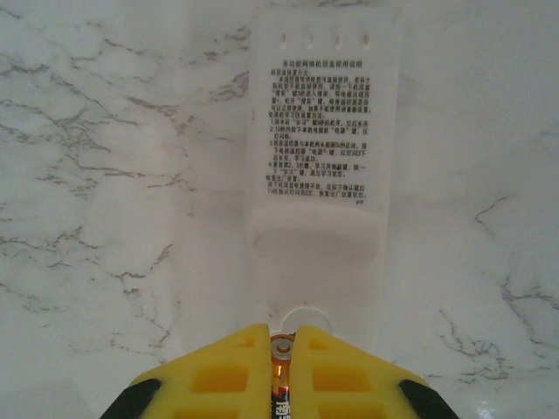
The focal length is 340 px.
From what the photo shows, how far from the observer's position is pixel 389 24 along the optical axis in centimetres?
10.7

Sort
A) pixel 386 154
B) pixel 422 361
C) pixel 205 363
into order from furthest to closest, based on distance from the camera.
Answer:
1. pixel 422 361
2. pixel 386 154
3. pixel 205 363

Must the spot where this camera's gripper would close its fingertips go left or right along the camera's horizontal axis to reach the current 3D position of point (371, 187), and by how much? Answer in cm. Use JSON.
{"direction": "right", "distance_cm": 2.9}

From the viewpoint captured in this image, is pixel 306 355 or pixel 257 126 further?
pixel 257 126

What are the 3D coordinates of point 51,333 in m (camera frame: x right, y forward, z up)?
(-0.099, 0.148, -0.053)

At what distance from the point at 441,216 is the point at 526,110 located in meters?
0.05

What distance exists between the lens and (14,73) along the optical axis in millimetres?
139

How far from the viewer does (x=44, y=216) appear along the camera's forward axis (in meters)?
0.14

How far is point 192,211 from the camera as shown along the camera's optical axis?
135 millimetres

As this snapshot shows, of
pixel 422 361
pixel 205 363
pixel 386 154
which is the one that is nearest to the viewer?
pixel 205 363

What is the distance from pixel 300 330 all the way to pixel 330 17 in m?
0.10

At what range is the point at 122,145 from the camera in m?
0.14

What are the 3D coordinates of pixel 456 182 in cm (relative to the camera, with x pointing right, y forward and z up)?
(6.3, 12.3, 1.1)

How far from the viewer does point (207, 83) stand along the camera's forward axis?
0.13m

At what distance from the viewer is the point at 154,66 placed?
0.433 feet

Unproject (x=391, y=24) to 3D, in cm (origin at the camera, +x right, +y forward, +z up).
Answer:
(3.5, 10.7, 5.9)

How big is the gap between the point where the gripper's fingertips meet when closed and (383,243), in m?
0.05

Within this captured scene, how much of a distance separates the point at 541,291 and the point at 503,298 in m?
0.01

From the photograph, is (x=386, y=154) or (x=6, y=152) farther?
(x=6, y=152)

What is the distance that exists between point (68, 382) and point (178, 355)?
5.3 cm

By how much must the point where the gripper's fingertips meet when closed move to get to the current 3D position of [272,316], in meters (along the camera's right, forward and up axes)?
(-0.003, 0.023, 0.001)

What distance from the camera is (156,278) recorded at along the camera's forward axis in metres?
0.14

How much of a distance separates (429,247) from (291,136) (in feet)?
0.21

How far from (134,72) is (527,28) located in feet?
0.47

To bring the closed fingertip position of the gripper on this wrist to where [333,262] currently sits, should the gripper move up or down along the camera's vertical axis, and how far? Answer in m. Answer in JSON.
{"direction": "up", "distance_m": 0.020}

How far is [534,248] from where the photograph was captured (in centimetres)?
12.1

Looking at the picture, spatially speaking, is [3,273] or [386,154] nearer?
[386,154]
